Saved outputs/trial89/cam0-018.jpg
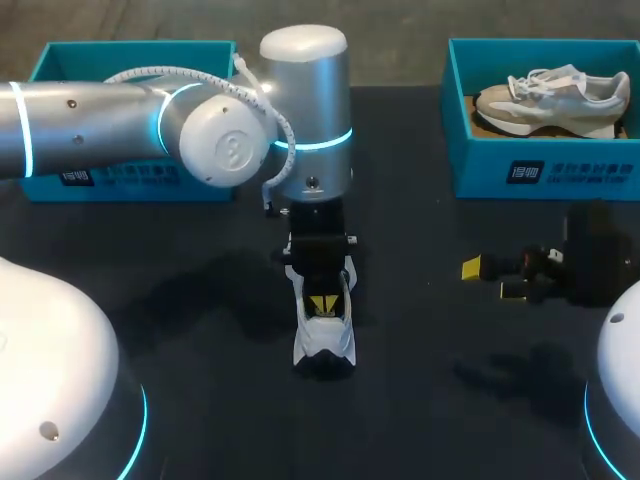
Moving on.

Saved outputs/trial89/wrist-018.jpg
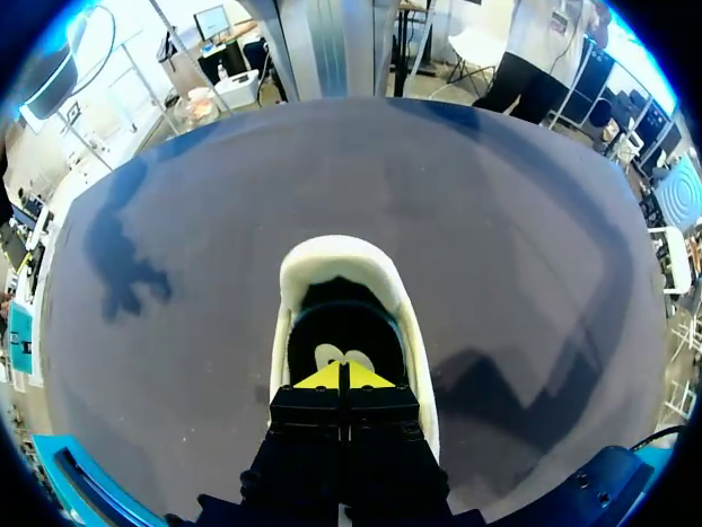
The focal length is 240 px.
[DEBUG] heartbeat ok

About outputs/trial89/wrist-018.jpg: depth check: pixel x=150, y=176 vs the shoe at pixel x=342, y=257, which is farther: pixel x=150, y=176
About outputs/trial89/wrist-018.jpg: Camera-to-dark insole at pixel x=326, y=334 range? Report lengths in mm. around 103 mm
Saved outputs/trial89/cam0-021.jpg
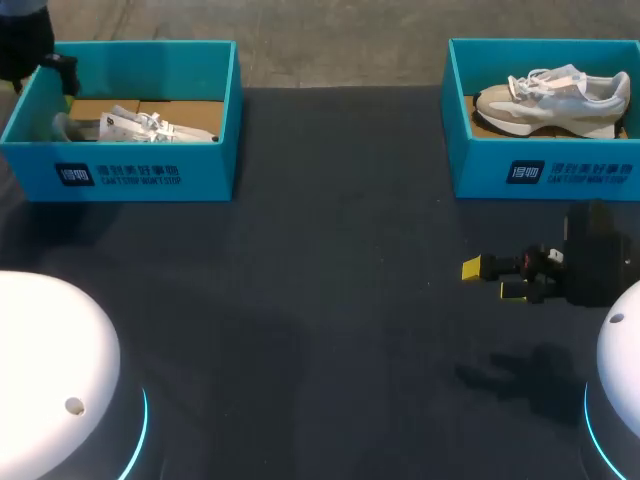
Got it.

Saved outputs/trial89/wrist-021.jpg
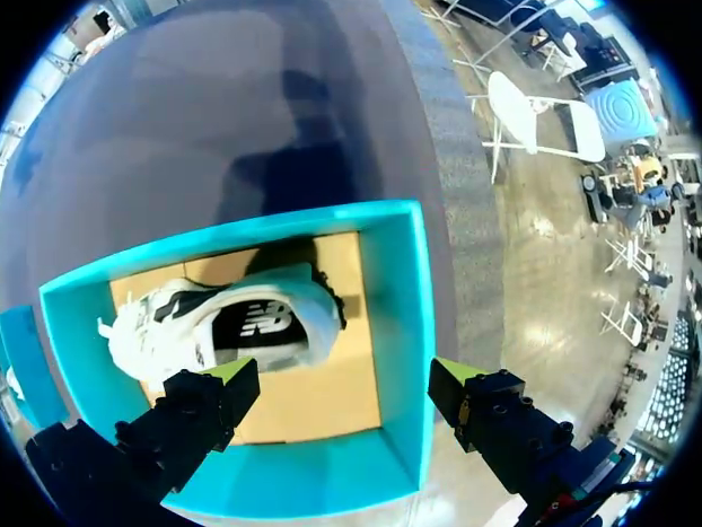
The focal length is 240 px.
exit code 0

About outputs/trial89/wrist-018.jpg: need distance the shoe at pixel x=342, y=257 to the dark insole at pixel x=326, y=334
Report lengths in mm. around 42 mm
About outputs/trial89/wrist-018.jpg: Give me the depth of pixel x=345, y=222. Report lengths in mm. around 221 mm
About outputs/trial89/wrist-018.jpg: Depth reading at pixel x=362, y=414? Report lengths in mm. around 67 mm
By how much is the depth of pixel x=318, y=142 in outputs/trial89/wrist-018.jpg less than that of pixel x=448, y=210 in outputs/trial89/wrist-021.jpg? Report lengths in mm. 40 mm
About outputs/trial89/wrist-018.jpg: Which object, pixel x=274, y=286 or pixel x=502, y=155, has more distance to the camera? pixel x=502, y=155
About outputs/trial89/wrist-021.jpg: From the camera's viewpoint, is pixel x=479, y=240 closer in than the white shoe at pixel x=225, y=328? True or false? false
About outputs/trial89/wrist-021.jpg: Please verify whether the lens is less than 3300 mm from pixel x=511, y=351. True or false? true
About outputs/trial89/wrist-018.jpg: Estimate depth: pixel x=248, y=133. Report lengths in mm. around 284 mm
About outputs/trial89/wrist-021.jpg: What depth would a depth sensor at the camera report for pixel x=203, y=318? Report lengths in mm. around 147 mm
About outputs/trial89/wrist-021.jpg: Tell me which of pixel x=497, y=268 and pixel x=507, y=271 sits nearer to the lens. pixel x=497, y=268
